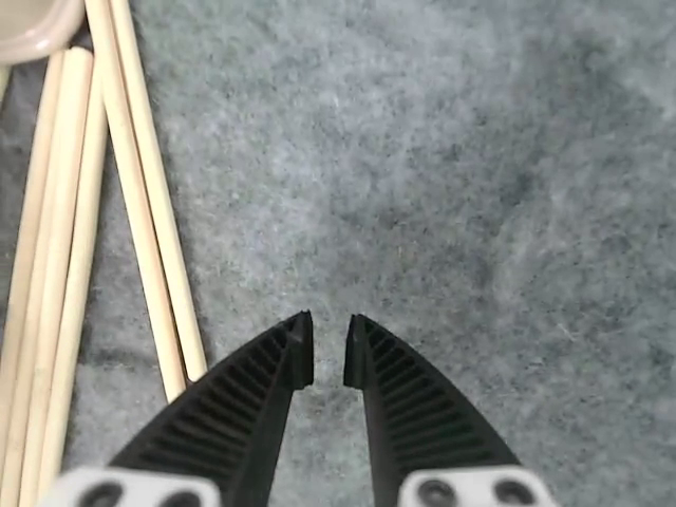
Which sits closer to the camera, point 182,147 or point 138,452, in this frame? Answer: Point 138,452.
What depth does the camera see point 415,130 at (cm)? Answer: Around 13.3 cm.
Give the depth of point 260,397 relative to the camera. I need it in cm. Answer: Around 9.9 cm.
